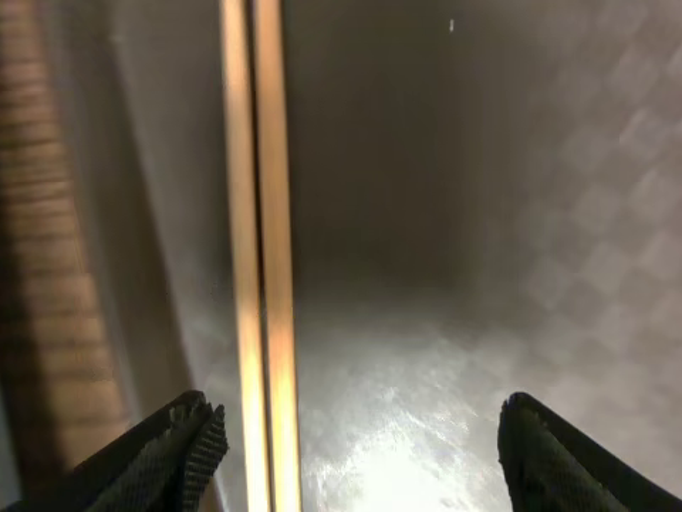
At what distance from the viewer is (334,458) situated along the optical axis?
140 millimetres

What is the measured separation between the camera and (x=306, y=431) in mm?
140

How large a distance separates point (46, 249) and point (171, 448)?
9.3cm

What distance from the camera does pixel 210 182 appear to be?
136 millimetres

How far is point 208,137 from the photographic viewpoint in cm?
13.6

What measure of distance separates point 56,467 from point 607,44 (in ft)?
0.683

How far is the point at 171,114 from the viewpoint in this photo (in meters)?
0.136

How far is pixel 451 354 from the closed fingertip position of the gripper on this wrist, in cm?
5.3

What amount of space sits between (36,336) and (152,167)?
6.3 centimetres

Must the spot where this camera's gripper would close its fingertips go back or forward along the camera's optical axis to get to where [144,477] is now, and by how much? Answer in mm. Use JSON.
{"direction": "back", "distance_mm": 28}

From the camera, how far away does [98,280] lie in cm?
13.8

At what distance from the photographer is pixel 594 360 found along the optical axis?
13.6 centimetres

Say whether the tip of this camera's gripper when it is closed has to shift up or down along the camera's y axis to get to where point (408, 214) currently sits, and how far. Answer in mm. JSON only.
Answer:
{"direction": "up", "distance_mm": 46}

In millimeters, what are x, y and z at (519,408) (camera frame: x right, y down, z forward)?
(34, 29, 86)

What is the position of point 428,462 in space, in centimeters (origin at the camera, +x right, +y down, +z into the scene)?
(2.7, 6.3, 13.9)

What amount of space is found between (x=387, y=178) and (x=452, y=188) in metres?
0.019

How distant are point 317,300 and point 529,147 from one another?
0.252 feet

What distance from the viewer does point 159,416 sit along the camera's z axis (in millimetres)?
79

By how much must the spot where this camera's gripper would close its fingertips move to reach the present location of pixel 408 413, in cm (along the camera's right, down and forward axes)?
(1.9, 1.4, 4.4)

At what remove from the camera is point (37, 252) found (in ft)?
0.456

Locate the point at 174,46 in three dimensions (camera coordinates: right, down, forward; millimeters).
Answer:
(-49, -61, 135)

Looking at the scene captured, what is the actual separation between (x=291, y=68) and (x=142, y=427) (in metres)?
0.103
